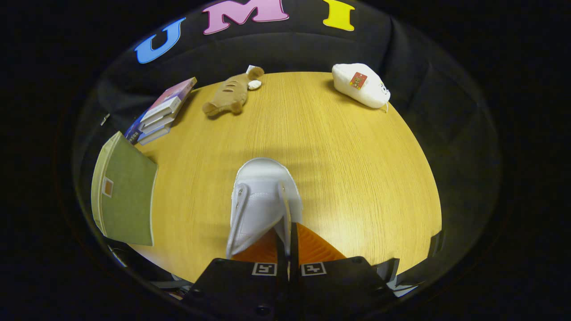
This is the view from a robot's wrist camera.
<question>How far off is the surface at (266, 95) from whoever took this picture (mm)? Answer in JSON.</question>
<answer>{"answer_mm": 399}</answer>
<question>Give me the range from the camera to the surface at (393, 240). (Unit: mm) Answer in JSON.</question>
<answer>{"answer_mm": 191}</answer>
<question>distance from camera to the surface at (308, 78) (mm)? Answer in JSON.</question>
<answer>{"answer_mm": 454}</answer>
<question>Please report the distance between the lens and the table located at (357, 178). (Unit: mm) Answer in JSON.</question>
<answer>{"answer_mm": 259}</answer>
<question>How far is the surface at (325, 258) located from the surface at (308, 78) (mm)? Answer in JSON.</question>
<answer>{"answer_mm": 588}</answer>
<question>Tell me if the surface at (212, 130) is beyond 200 mm from the camera. Answer in JSON.</question>
<answer>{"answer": true}</answer>
<question>Let me know the depth of the surface at (333, 109). (Unit: mm) Answer in JSON.</question>
<answer>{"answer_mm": 354}</answer>
<question>Find the depth of the surface at (325, 258). (Unit: mm) Answer in JSON.</question>
<answer>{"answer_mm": 75}</answer>
